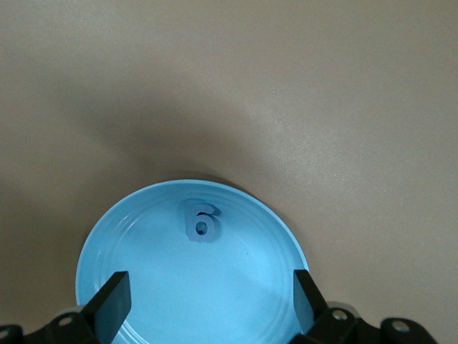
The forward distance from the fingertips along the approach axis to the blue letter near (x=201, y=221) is 71 mm.
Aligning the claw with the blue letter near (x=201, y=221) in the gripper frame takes 13 mm left and 11 mm up.
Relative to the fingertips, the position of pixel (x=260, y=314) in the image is lower.
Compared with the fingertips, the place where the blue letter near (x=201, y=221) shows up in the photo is higher.
